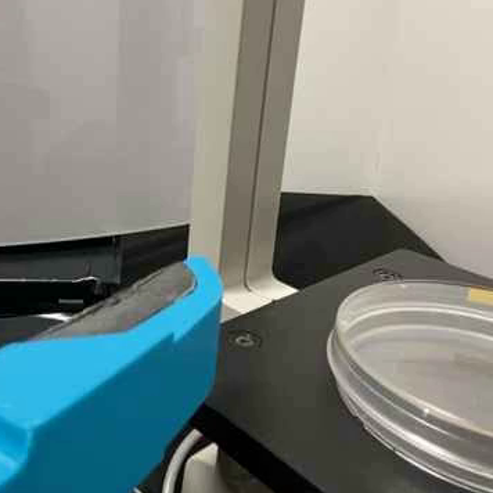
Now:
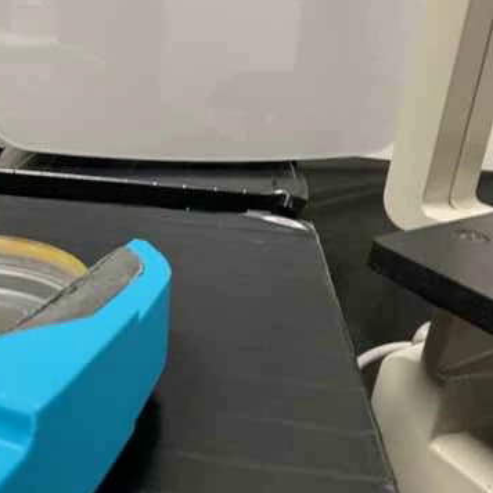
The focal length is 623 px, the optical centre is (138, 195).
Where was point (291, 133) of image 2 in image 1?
[103, 207]
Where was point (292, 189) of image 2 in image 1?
[104, 272]
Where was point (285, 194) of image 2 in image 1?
[96, 280]
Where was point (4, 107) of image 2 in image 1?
out of view
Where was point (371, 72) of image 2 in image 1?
[174, 142]
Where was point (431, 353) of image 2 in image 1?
[222, 464]
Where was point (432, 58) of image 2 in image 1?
[211, 143]
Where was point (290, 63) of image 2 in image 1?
[92, 137]
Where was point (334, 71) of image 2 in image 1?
[138, 143]
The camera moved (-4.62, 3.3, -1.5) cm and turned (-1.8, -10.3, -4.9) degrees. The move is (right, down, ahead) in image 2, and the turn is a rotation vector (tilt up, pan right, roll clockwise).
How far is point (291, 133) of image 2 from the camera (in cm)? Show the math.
Same point in image 1: (103, 207)
Lens distortion: small
Without the rotation = (103, 207) rotated by (1.8, 10.3, 4.9) degrees = (215, 189)
Disparity in x = 215 - 291 = -76 px
Pixels from centre = 215 - 138 = 77 px
Depth = (focal length * move right - pixels from centre * move ahead) / disparity = (623 * (-4.62) - 77 * (-1.5)) / (-76) = (-2878.26 - (-115.5)) / (-76) = -2762.76 / (-76) = 36.4 cm
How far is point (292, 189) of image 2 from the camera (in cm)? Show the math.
Same point in image 1: (104, 272)
Lens distortion: small
Without the rotation = (104, 272) rotated by (1.8, 10.3, 4.9) degrees = (211, 254)
Disparity in x = 211 - 292 = -81 px
Pixels from centre = 211 - 138 = 73 px
Depth = (focal length * move right - pixels from centre * move ahead) / disparity = (623 * (-4.62) - 73 * (-1.5)) / (-81) = (-2878.26 - (-109.5)) / (-81) = -2768.76 / (-81) = 34.2 cm
